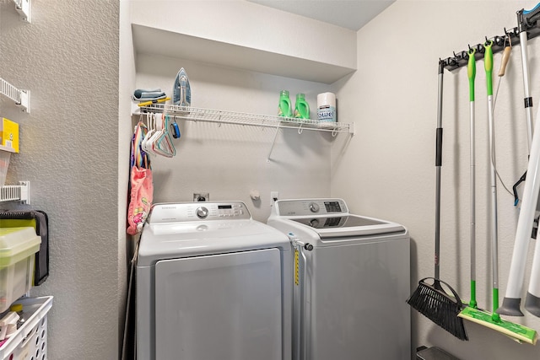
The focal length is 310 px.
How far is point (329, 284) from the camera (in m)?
1.606
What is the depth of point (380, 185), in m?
2.126
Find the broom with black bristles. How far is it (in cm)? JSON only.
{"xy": [434, 292], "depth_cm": 162.7}
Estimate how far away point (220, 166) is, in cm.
227.1
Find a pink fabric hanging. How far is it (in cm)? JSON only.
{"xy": [139, 199], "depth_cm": 164.8}
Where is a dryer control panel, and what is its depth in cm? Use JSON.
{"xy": [197, 212], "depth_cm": 192.1}
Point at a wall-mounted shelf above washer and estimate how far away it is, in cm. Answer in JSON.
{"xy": [247, 119], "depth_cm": 232.2}
